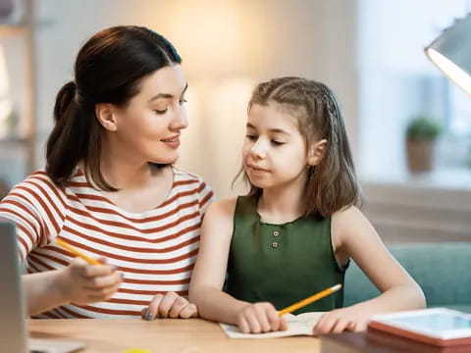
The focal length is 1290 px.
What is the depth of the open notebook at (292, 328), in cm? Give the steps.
Endpoints: (220, 327), (318, 320)
Physical size ≈ 14.2 cm
Size in pixels = √((318 − 220)² + (327 − 320)²) = 98 px
Depth = focal length × physical size ÷ size in pixels = 1290 × 14.2 ÷ 98 = 186.9 cm
